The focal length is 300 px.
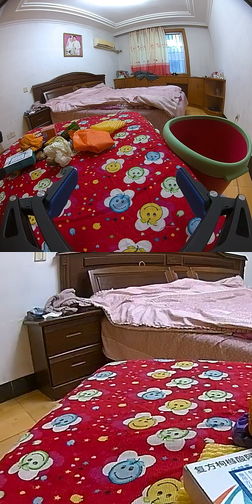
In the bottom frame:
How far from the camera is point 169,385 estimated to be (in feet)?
1.273

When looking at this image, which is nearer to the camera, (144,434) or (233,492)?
(233,492)

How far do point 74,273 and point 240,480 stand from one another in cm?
219.3

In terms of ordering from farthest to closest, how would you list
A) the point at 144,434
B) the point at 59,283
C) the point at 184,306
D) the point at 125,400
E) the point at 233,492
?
the point at 59,283 > the point at 184,306 > the point at 125,400 > the point at 144,434 > the point at 233,492

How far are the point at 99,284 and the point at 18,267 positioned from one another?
622 mm

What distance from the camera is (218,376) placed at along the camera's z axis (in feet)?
1.331

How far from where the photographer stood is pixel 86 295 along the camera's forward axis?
2159mm

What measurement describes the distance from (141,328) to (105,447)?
4.628ft

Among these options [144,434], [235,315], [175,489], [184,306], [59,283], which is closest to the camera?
[175,489]

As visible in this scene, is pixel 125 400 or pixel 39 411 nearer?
pixel 125 400

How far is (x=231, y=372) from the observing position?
0.415 m

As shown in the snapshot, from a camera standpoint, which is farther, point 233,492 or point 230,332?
point 230,332

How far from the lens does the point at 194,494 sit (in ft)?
0.495

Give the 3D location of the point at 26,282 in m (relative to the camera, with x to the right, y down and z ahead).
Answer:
(-0.727, -0.694, 1.964)

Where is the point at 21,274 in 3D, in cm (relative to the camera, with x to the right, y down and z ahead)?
(-75.9, -75.2, 192.5)

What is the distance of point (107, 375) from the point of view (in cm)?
44.9

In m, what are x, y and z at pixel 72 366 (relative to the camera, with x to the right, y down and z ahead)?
(-0.346, -0.081, 1.921)

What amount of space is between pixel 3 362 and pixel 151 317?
1.073 m

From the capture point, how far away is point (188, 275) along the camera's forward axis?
102.95 inches

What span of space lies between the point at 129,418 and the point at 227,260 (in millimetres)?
3105

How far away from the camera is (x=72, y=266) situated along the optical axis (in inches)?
82.44

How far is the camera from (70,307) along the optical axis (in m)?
1.929

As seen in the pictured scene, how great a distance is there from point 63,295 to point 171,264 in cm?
106.7
